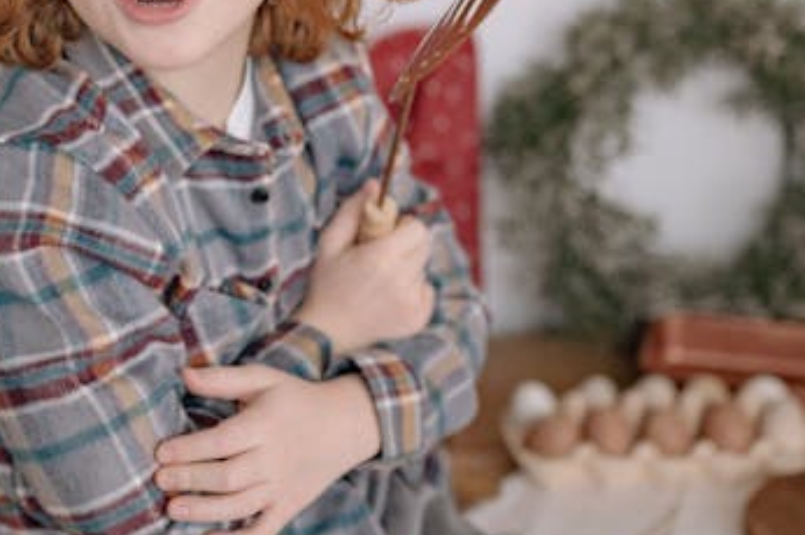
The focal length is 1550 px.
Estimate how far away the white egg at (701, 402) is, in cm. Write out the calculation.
Opposite edges: (683, 420), (723, 382)
Real size ≈ 5.1 cm
Apparent size = √((723 - 683)² + (420 - 382)²) = 55 px
Depth = focal length · real size / apparent size = 1550 · 5.1 / 55 = 143.7 cm
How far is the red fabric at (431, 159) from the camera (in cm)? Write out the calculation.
Opposite edges: (463, 43), (477, 285)
Real size ≈ 24.2 cm
Apparent size = √((477 - 463)² + (285 - 43)²) = 242 px
Depth = focal length · real size / apparent size = 1550 · 24.2 / 242 = 155.0 cm
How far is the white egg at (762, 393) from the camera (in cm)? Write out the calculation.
Opposite edges: (738, 406), (781, 381)
Real size ≈ 4.5 cm
Apparent size = √((781 - 738)² + (406 - 381)²) = 50 px
Depth = focal length · real size / apparent size = 1550 · 4.5 / 50 = 139.5 cm
